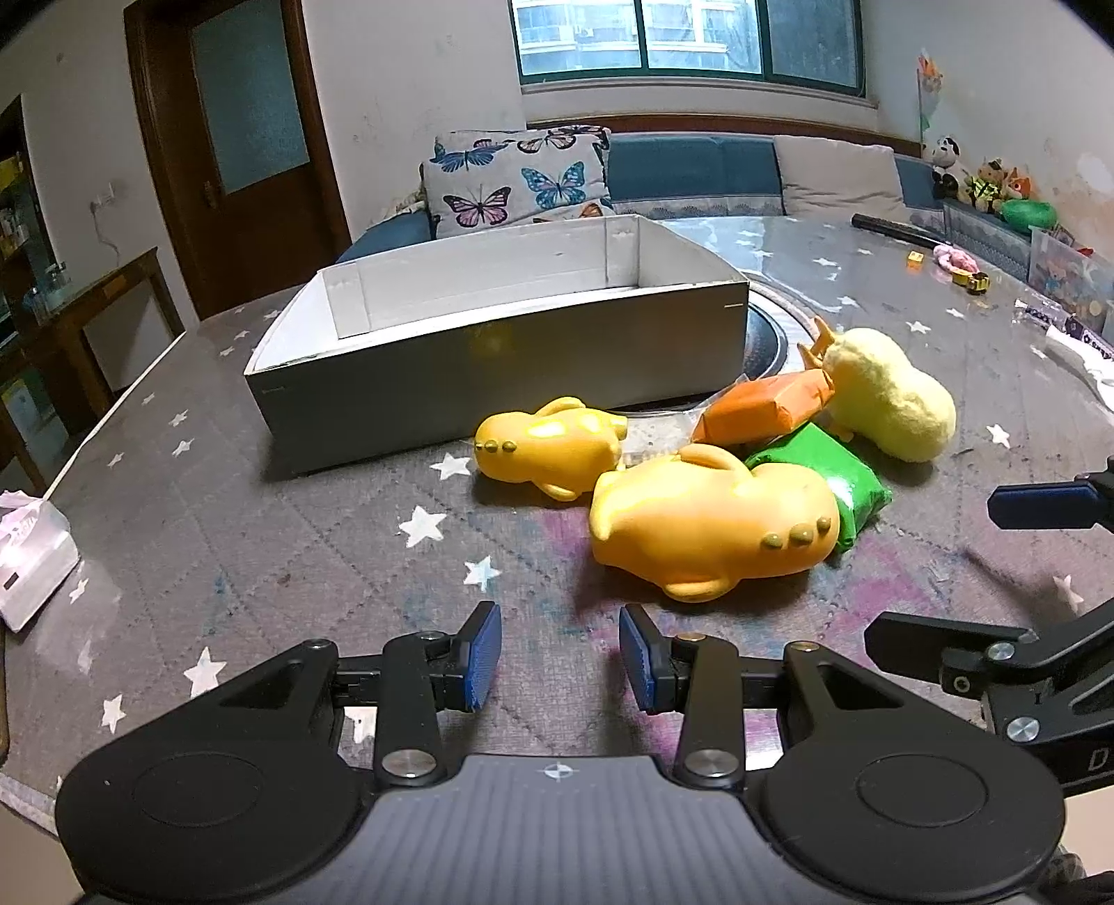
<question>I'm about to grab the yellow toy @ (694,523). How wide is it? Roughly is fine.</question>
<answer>5 centimetres</answer>
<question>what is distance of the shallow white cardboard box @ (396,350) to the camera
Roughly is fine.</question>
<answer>24 centimetres</answer>
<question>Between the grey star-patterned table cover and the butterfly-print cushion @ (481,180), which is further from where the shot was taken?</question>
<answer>the butterfly-print cushion</answer>
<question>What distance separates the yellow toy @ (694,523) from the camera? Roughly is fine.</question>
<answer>17 centimetres</answer>
